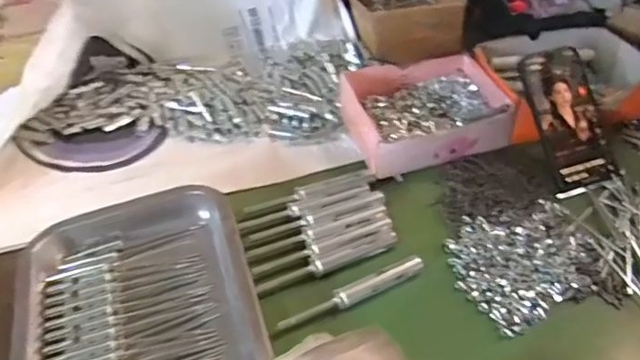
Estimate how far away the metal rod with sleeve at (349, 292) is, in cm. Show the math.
Endpoints: (274, 331), (423, 262)
Actual size ~ 15.3 cm
Size in the image = sqrt((423 - 274)**2 + (331 - 262)**2) = 164 px
Focal length ~ 520 px
Depth = focal length * actual size / size in the image = 520 * 15.3 / 164 = 48.5 cm
